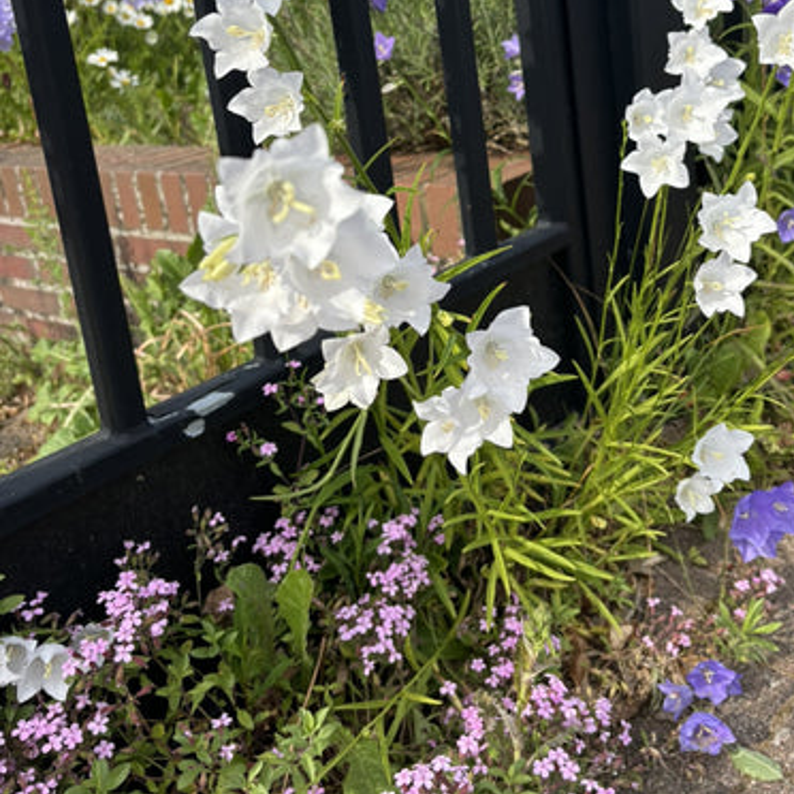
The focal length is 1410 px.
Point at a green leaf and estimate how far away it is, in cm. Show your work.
Location: (252, 620)
Edges: (246, 564), (259, 679)
Apparent span = √((259 - 246)² + (679 - 564)²) = 116 px
True span ≈ 8.4 cm
Depth = focal length · true span / apparent span = 1410 · 8.4 / 116 = 102.1 cm
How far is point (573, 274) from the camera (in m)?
1.396
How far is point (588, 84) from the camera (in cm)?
139.2
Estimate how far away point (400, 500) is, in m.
1.130
